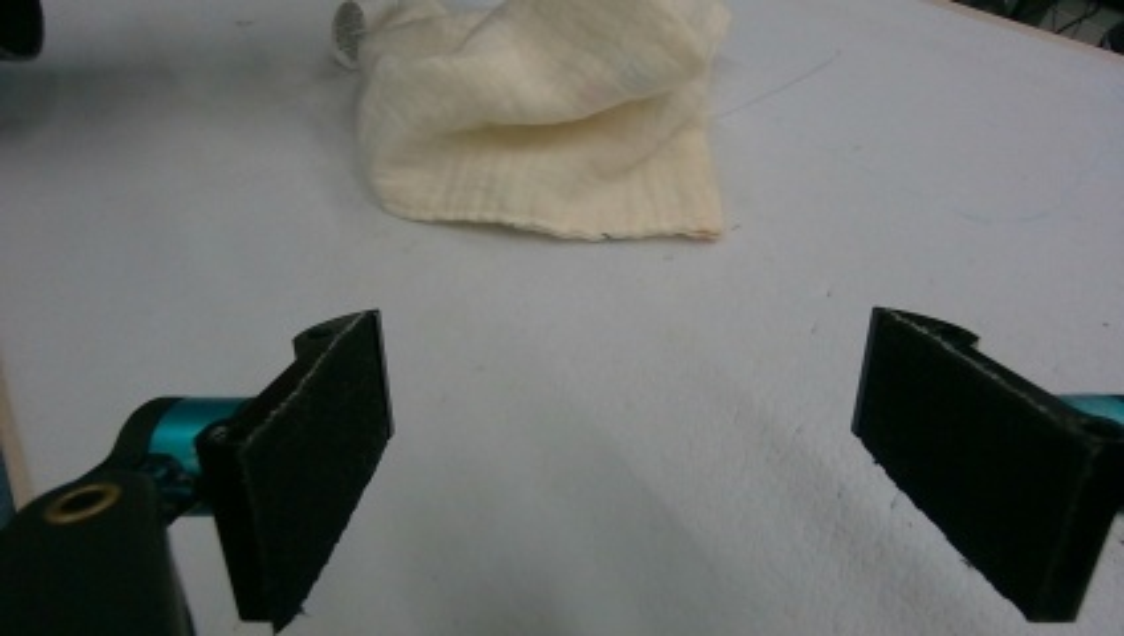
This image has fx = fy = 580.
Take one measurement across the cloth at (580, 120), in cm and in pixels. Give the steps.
Physical size ≈ 15.2 cm
Endpoints: (359, 120), (706, 120)
Apparent size = 706 - 359 = 347 px
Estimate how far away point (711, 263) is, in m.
0.206
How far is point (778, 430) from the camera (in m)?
0.162
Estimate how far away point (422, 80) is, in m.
0.202
